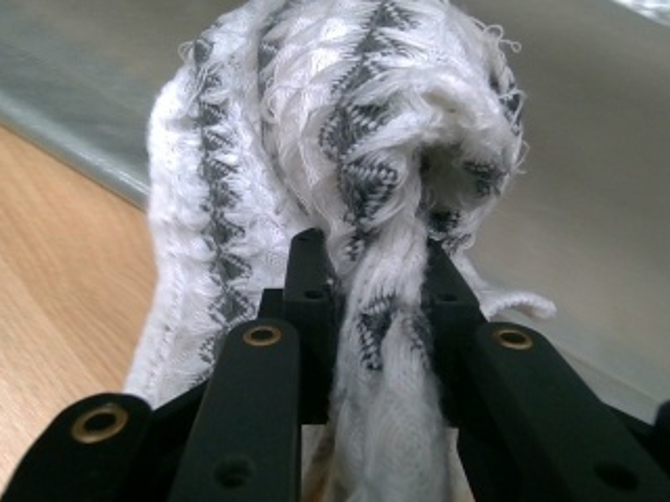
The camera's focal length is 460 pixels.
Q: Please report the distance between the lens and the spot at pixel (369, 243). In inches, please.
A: 3.5 in
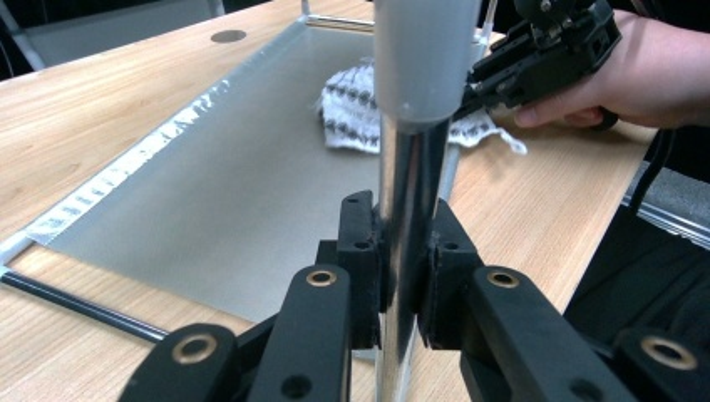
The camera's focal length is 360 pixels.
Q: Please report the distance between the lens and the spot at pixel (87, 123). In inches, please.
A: 14.0 in
